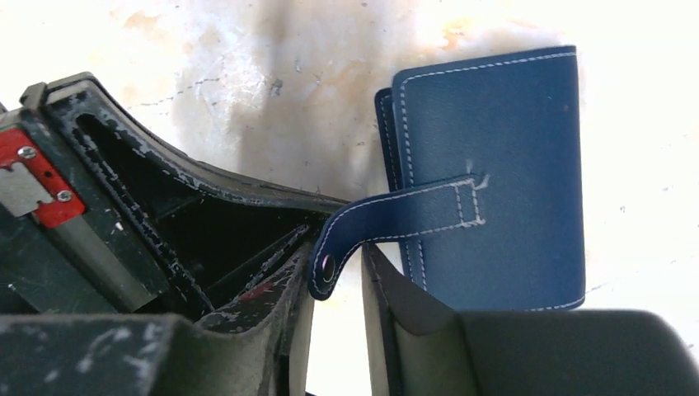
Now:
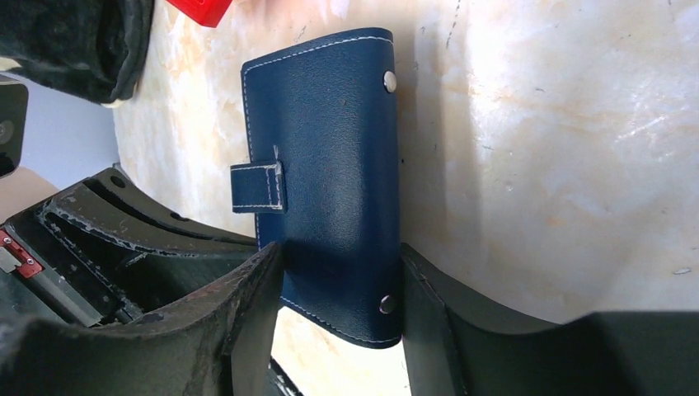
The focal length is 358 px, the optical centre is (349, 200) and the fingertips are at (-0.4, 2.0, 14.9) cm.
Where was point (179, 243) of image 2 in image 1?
[236, 186]
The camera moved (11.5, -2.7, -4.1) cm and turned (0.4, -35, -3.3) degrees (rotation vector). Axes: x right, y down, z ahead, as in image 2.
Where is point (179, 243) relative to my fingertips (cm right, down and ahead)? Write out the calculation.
Match in image 1: (236, 186)
Lens distortion: small
Corrected for the turn = (236, 186) rotated by (-0.4, 35, 3.3) degrees = (463, 189)
Parallax in x = 463 - 179 = 284 px
Pixels from centre = 463 - 349 = 114 px
Depth = (focal length * move right - pixels from centre * move ahead) / parallax = (358 * 11.5 - 114 * (-4.1)) / 284 = (4117 - (-467.4)) / 284 = 4584.4 / 284 = 16.1 cm
Right of the camera = (x - centre x) * depth / focal length = (179 - 349) * 16.1 / 358 = -7.6 cm
Down from the camera = (y - centre y) * depth / focal length = (243 - 200) * 16.1 / 358 = 1.9 cm
From the fingertips = (right, down, depth) - fingertips = (-7.6, 1.9, 16.1) - (-0.4, 2.0, 14.9) = (-7.2, -0.1, 1.2) cm
Between the fingers? no
